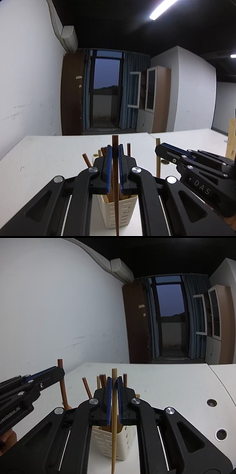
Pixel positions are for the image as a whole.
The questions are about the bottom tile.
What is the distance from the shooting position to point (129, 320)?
7.377 ft

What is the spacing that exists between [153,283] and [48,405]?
352.9cm

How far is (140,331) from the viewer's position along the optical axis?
7.254 ft

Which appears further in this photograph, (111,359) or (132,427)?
(111,359)

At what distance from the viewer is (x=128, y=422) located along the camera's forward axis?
67mm

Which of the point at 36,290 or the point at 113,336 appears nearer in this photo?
the point at 36,290

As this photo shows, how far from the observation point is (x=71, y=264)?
864 millimetres

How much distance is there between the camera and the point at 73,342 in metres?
1.042

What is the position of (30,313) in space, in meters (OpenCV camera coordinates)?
(-0.658, -0.322, 0.609)

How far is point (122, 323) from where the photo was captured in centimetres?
213.2

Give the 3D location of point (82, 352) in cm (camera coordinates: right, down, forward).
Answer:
(-38.6, -3.8, 116.8)

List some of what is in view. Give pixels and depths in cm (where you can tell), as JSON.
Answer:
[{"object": "light wooden chopstick", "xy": [113, 441]}, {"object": "cream slotted utensil holder", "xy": [104, 443], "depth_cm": 18.4}, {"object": "white table", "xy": [177, 383], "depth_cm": 54.8}]

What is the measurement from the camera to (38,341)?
0.702 meters

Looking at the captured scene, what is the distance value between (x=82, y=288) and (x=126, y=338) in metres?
1.401

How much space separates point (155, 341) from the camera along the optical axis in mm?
2986

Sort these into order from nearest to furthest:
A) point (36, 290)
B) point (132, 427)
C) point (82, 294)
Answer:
point (132, 427) → point (36, 290) → point (82, 294)

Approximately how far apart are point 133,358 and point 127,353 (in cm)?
19.3

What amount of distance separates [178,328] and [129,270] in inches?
79.90
